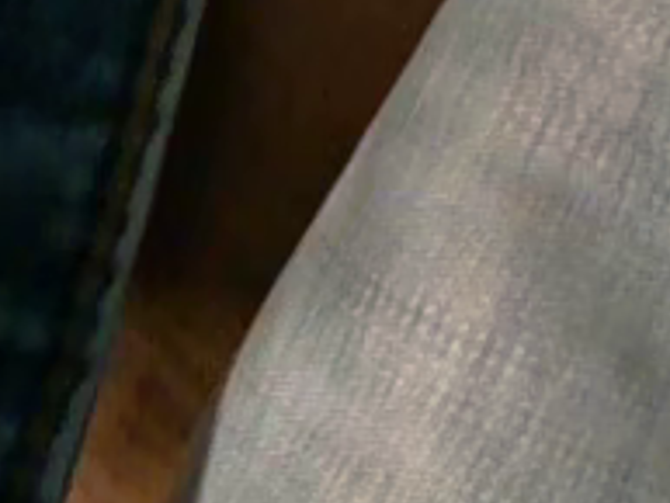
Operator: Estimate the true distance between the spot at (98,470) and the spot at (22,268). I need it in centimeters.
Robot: ~2.8 centimeters
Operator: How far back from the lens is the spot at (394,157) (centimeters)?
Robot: ~7.0 centimeters
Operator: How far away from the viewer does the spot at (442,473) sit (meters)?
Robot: ~0.067 meters
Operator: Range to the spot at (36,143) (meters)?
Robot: ~0.078 meters
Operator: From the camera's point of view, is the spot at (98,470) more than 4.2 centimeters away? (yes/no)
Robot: yes
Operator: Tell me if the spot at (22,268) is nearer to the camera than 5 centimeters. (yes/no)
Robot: no
